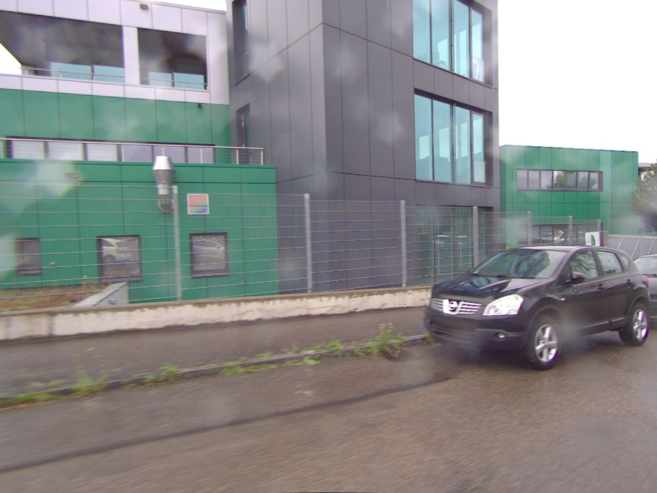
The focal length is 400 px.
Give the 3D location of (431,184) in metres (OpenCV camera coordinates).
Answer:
(3.88, -2.22, 15.18)

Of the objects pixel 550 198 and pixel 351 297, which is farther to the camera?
pixel 550 198

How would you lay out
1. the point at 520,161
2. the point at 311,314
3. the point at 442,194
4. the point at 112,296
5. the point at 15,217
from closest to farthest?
the point at 311,314 → the point at 112,296 → the point at 15,217 → the point at 442,194 → the point at 520,161

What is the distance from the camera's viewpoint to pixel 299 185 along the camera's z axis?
13.1 meters

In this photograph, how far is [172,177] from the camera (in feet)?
43.6

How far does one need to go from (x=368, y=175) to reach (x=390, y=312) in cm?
558

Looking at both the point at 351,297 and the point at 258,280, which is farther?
the point at 258,280

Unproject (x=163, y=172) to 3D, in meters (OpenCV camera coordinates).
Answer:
(-5.08, -2.19, 12.48)

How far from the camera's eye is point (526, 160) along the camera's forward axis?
1184 inches

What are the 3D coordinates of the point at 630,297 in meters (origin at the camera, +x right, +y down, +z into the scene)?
(5.14, 0.84, 6.83)

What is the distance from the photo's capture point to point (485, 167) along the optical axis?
1810 centimetres

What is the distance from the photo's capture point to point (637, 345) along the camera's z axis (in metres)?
6.44

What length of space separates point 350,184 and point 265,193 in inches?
130

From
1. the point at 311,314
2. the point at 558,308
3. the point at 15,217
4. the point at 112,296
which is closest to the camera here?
the point at 558,308

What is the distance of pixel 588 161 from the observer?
105 ft

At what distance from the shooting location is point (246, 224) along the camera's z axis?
14.1 meters

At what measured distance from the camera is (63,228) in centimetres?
1235

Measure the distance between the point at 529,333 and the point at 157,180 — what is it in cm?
1132

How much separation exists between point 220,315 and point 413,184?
9.48 m

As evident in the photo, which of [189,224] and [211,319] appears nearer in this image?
[211,319]

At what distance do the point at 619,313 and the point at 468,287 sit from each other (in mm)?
3179

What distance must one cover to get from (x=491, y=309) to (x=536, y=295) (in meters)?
0.57

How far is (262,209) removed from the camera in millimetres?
14283
